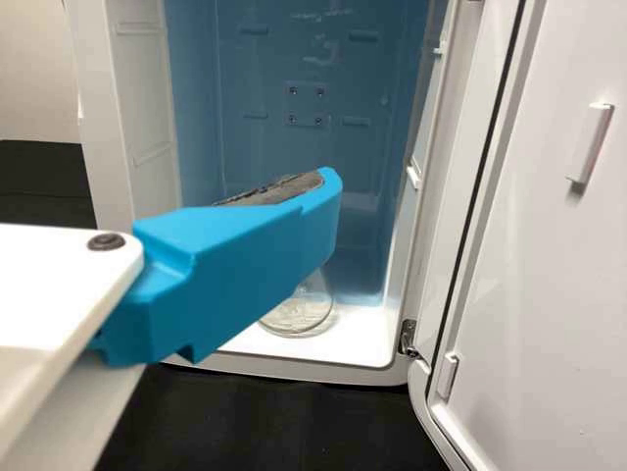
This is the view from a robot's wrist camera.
Estimate depth: pixel <503, 183>.
Answer: It's roughly 238 millimetres from the lens.
How far is pixel <355, 288> from where the picture was taken?
Answer: About 463 millimetres.
which of pixel <534, 336> and pixel <437, 270> does the camera see from farther away
Answer: Pixel <437, 270> is farther.
